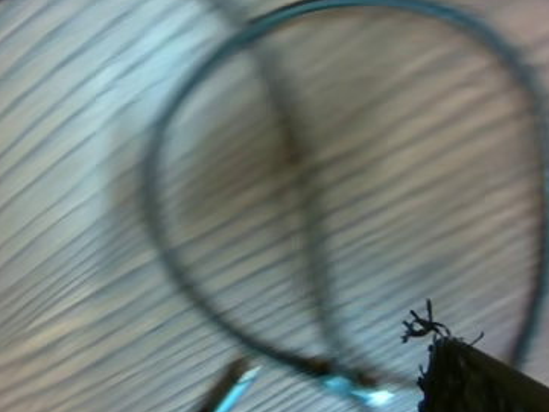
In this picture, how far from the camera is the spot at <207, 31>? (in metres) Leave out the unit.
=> 0.190
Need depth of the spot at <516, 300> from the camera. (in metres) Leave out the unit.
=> 0.230
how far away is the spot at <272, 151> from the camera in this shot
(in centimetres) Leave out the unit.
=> 20.4
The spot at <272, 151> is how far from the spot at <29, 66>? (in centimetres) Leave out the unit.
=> 10.6
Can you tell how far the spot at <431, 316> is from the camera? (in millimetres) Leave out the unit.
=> 228
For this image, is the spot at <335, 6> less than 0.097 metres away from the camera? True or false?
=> False
